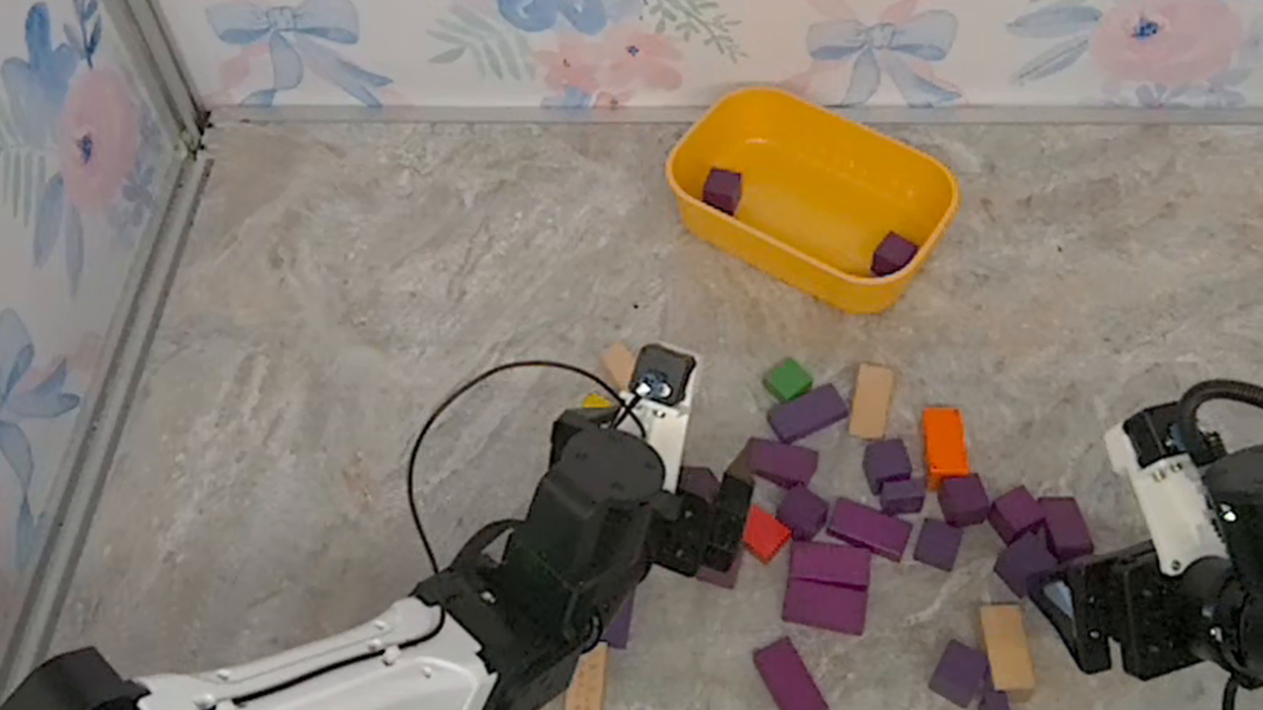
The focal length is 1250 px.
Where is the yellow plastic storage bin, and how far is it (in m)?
(822, 186), 1.166 m
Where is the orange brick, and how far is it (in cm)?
(946, 435), 99.5 cm
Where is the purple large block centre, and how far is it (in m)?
(822, 587), 0.921 m
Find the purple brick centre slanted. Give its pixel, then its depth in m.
(856, 525), 0.956 m
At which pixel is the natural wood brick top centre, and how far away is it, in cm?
(871, 401), 102.4 cm
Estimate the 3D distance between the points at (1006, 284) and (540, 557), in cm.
58.6
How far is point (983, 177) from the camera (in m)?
1.191
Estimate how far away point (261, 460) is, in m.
0.998
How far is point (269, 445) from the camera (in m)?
1.003
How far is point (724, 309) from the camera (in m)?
1.090
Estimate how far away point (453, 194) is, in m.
1.174
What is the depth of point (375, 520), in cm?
96.2
